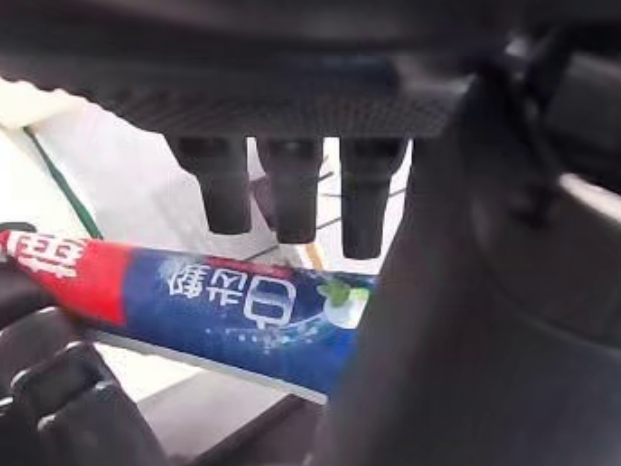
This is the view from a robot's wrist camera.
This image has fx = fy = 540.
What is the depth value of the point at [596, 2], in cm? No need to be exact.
5 cm
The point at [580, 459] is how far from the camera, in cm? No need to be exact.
6 cm
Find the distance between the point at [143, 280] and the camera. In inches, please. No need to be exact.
6 in
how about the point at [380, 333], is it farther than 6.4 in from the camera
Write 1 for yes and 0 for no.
0
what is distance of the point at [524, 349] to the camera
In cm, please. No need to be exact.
6 cm
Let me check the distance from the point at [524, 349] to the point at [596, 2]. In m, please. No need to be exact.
0.03 m
